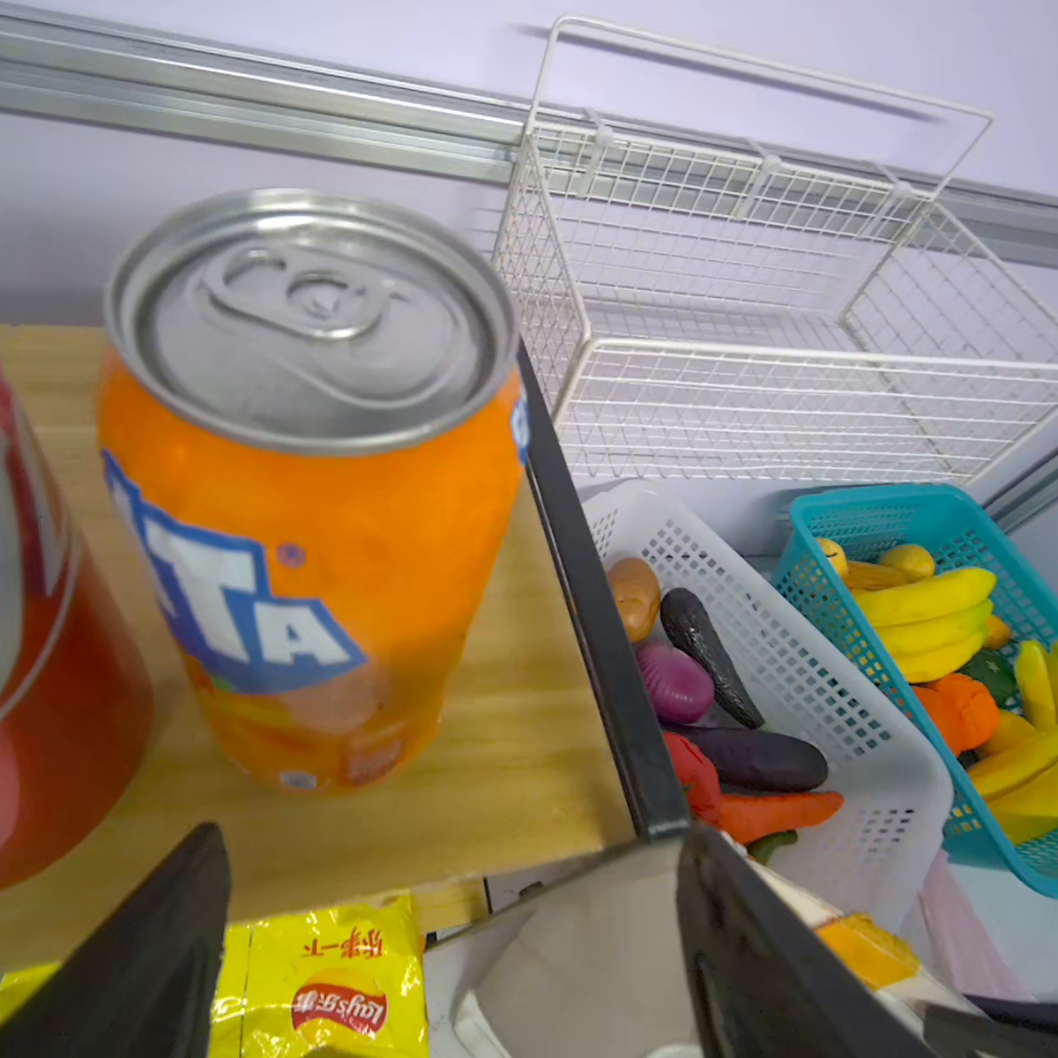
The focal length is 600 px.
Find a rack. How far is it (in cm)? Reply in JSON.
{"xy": [771, 317], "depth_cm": 44.4}
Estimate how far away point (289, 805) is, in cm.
15.2
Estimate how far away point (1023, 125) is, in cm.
36.2
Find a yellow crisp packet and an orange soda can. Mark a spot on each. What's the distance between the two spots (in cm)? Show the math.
Yellow crisp packet: pixel (331, 994), depth ≈ 24.9 cm
Orange soda can: pixel (313, 416), depth ≈ 7.1 cm
Offset in the image plane ≈ 20.0 cm
Depth offset = 24.9 - 7.1 = 17.8 cm
Straight-line distance = √(offset in the image plane² + depth offset²) = √(20.0² + 17.8²) = 26.8 cm
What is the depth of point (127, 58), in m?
0.26
